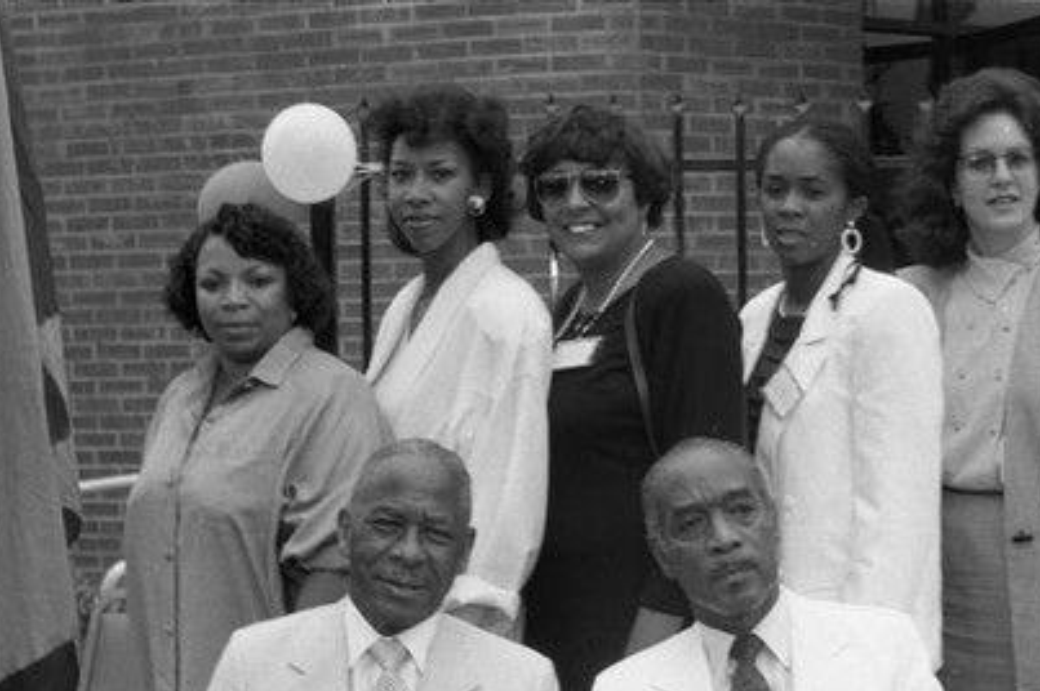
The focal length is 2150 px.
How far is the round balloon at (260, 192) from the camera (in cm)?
475.8
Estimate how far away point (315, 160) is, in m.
4.625
